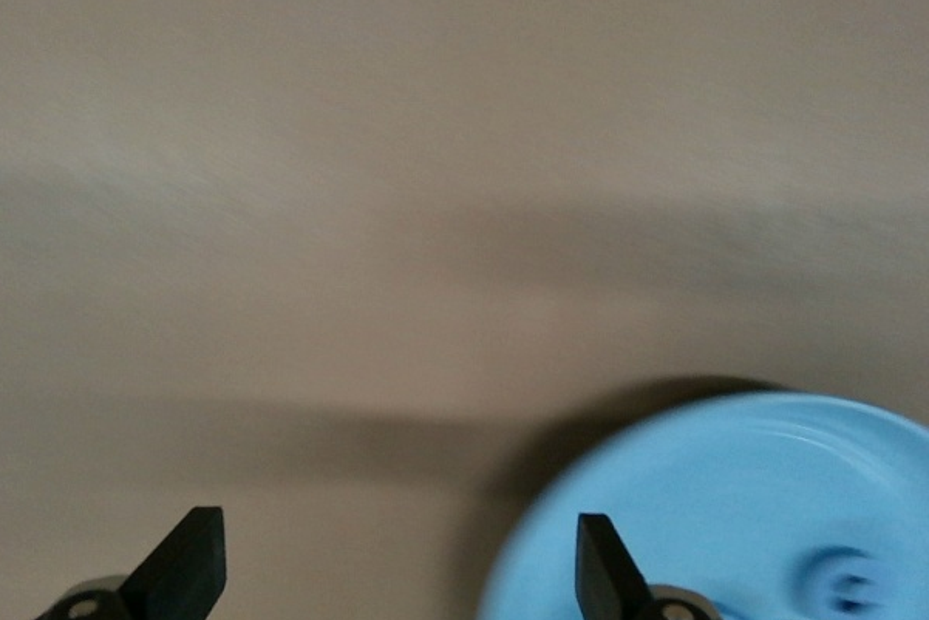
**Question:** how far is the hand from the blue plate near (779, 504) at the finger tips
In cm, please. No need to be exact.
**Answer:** 15 cm

